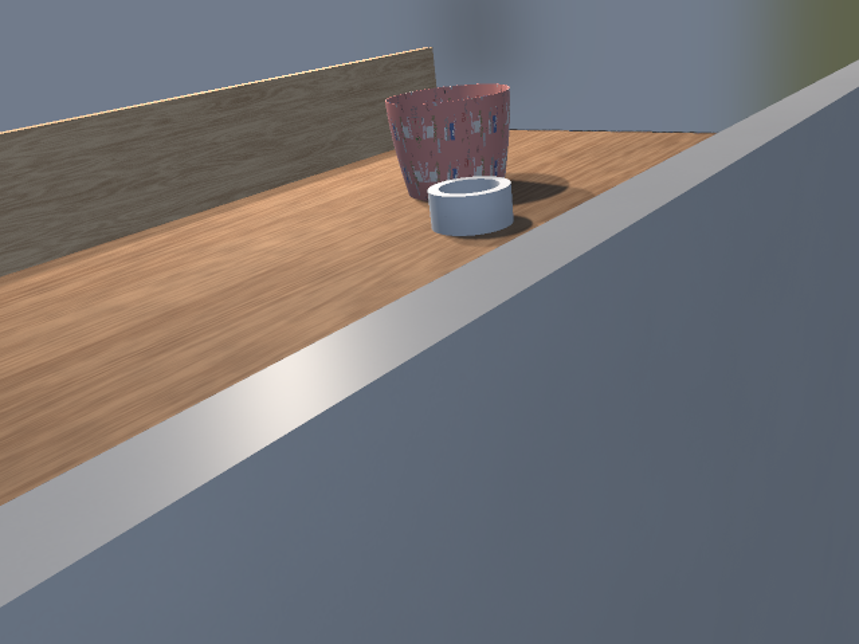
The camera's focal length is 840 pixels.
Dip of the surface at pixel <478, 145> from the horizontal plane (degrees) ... 82
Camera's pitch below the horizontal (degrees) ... 22
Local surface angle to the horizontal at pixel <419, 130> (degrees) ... 85
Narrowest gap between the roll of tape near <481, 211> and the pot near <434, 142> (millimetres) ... 71
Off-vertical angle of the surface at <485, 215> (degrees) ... 0
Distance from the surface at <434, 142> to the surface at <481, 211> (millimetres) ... 187
